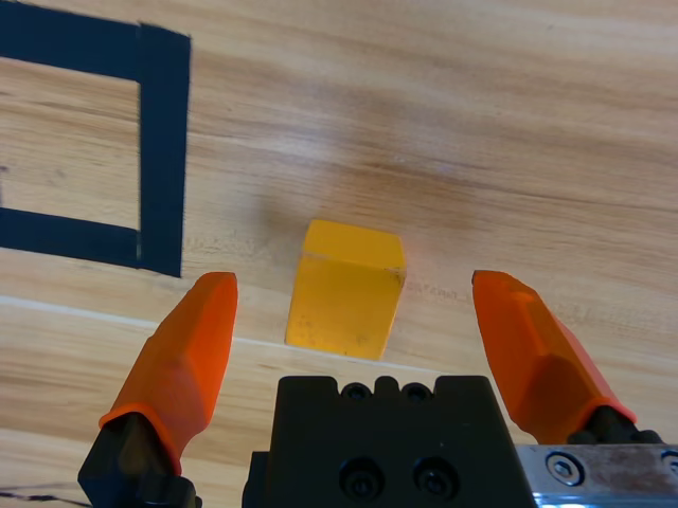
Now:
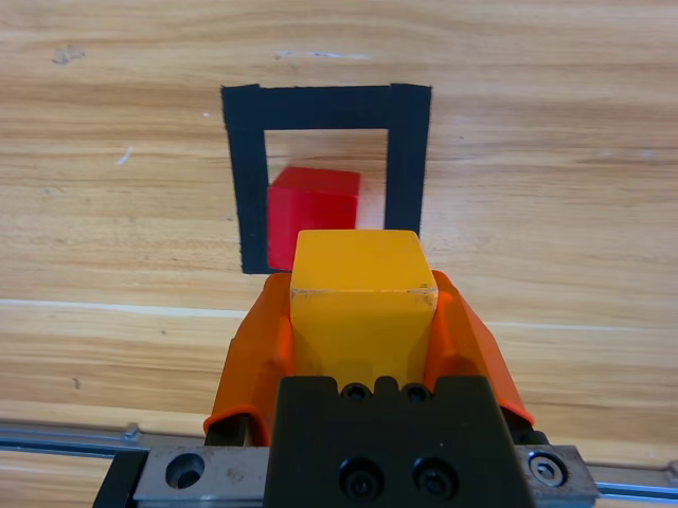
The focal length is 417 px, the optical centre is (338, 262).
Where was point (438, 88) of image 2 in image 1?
[198, 41]
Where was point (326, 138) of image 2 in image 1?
[61, 80]
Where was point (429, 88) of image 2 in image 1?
[188, 39]
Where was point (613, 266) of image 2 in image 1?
[409, 296]
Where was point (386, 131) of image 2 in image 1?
[136, 85]
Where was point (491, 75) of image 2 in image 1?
[262, 36]
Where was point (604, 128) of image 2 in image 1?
[396, 128]
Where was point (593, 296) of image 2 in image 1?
hidden
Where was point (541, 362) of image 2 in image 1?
hidden
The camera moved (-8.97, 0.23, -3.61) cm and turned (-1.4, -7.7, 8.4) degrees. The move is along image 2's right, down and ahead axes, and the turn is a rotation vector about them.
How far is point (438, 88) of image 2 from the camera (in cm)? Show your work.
Same point in image 1: (198, 41)
Lens distortion: small
With the camera's turn undone = (198, 41) rotated by (1.4, 7.7, -8.4) degrees = (226, 55)
Disparity in x = 226 - 438 = -212 px
Pixels from centre = 226 - 338 = -112 px
Depth = (focal length * move right - pixels from centre * move ahead) / disparity = (417 * (-8.97) - (-112) * (-3.61)) / (-212) = (-3740.49 - 404.32) / (-212) = -4144.81 / (-212) = 19.6 cm
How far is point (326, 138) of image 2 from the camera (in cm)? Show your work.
Same point in image 1: (61, 80)
Lens distortion: small
With the camera's turn undone = (61, 80) rotated by (1.4, 7.7, -8.4) degrees = (111, 118)
Disparity in x = 111 - 326 = -215 px
Pixels from centre = 111 - 338 = -227 px
Depth = (focal length * move right - pixels from centre * move ahead) / disparity = (417 * (-8.97) - (-227) * (-3.61)) / (-215) = (-3740.49 - 819.47) / (-215) = -4559.96 / (-215) = 21.2 cm
